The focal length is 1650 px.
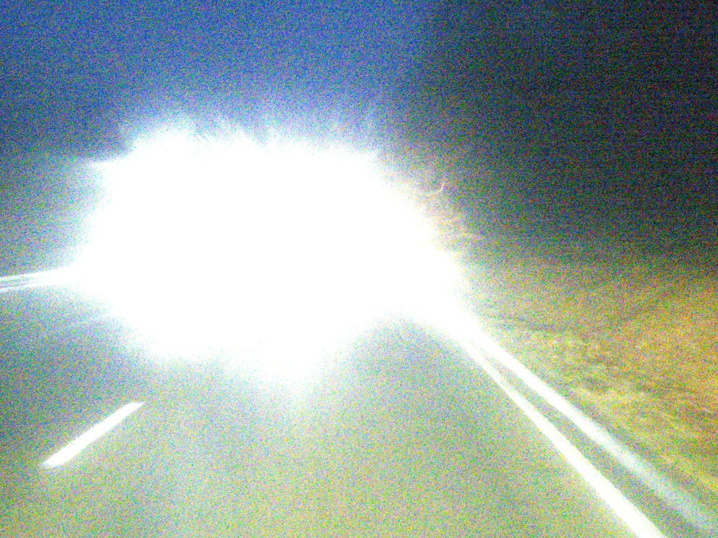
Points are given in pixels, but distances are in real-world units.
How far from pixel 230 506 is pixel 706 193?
70.5 feet

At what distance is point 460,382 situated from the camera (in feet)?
57.5

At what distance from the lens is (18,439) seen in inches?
474

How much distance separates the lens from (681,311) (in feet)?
68.7

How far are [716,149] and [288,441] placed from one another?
19.7 meters

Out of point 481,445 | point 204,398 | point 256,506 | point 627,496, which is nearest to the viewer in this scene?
point 256,506

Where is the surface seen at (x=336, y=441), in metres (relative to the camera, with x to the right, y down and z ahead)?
(-0.17, 1.28, 12.32)

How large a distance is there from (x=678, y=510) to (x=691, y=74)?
2537 centimetres

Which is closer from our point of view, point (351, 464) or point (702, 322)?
point (351, 464)

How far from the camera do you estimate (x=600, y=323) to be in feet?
83.9

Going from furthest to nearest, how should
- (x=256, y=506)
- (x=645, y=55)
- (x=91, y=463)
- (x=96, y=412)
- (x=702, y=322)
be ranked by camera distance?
(x=645, y=55) → (x=702, y=322) → (x=96, y=412) → (x=91, y=463) → (x=256, y=506)

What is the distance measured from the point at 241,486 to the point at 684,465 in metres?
2.77

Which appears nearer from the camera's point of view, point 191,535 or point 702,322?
point 191,535

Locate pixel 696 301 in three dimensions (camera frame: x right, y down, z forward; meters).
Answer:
(4.46, 0.43, 21.70)

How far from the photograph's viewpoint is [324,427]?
13.5 m

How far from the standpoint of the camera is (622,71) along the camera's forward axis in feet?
124

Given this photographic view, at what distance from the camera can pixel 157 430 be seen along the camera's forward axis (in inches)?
505

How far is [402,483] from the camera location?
10.2 metres

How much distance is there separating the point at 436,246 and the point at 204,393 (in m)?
38.4

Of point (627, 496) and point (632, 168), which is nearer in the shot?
point (627, 496)

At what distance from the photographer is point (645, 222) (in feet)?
122

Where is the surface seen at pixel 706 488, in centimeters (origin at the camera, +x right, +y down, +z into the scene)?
(204, 128, 967)

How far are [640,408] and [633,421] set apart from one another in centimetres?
91
